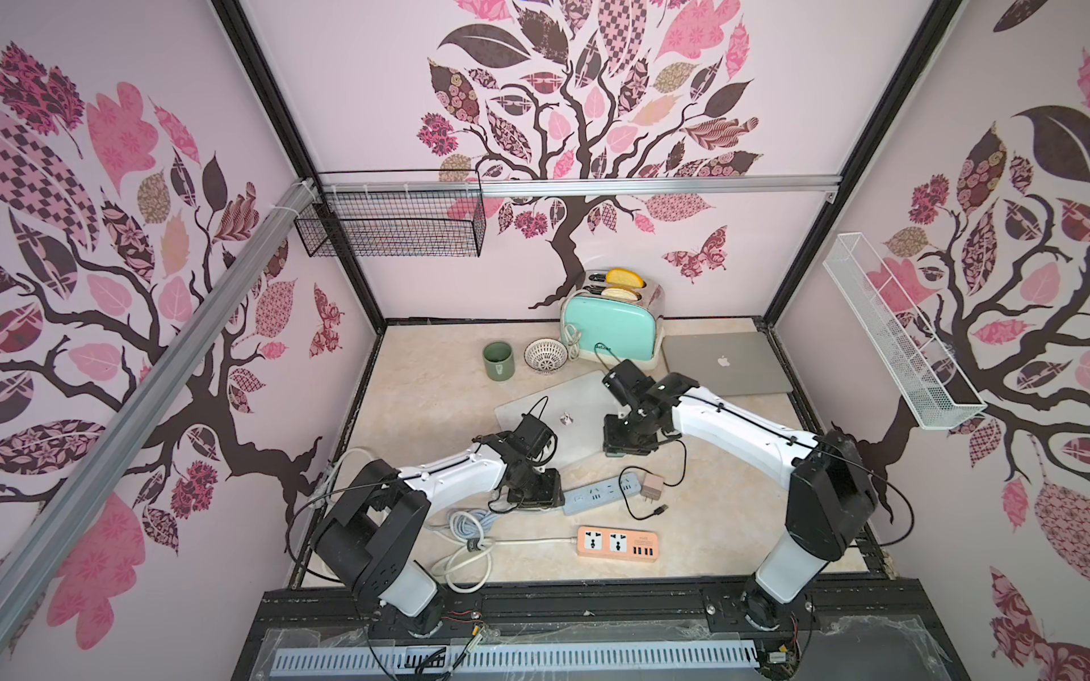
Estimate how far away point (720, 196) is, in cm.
98.6
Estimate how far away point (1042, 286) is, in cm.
57.3
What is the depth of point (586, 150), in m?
0.902
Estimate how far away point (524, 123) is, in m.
0.858
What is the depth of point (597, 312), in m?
1.027
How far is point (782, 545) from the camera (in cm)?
56.5
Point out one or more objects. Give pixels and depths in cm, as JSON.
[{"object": "pink charger plug", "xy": [651, 486], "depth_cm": 88.9}, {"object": "white orange strip cord", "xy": [544, 540], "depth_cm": 83.7}, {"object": "white toaster cord", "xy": [571, 336], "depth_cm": 104.3}, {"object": "green ceramic mug", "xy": [499, 356], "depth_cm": 108.5}, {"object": "orange power strip", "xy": [601, 542], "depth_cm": 80.7}, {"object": "white perforated cable duct", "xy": [732, 651], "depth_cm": 71.7}]
